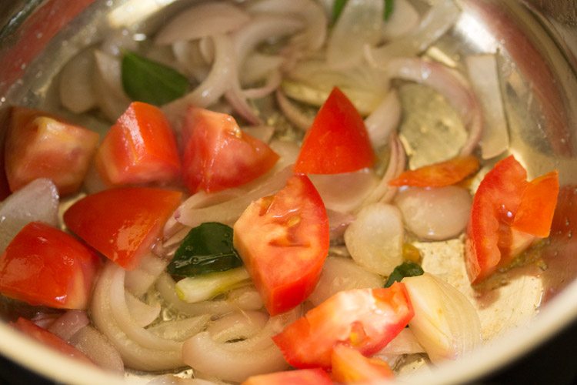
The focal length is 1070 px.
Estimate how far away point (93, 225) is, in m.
0.34
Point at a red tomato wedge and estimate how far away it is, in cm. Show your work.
Pixel: (284, 242)
Opposite edges: (275, 313), (295, 175)
Size in pixels = √((295 − 275)² + (313 − 175)²) = 139 px
True size ≈ 4.2 cm
Depth = focal length × true size ÷ size in pixels = 1070 × 4.2 ÷ 139 = 32.3 cm
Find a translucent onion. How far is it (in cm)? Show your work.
Pixel: (441, 318)
Opposite edges: (417, 276), (463, 353)
Size in pixels = √((463 − 417)² + (353 − 276)²) = 90 px
True size ≈ 2.7 cm
Depth = focal length × true size ÷ size in pixels = 1070 × 2.7 ÷ 90 = 32.1 cm
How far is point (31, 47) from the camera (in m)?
0.39
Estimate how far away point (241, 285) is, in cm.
33.9
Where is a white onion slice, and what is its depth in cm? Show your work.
Pixel: (489, 104)
Opposite edges: (481, 55), (497, 155)
Size in pixels = √((497 − 481)² + (155 − 55)²) = 101 px
True size ≈ 3.6 cm
Depth = focal length × true size ÷ size in pixels = 1070 × 3.6 ÷ 101 = 38.1 cm
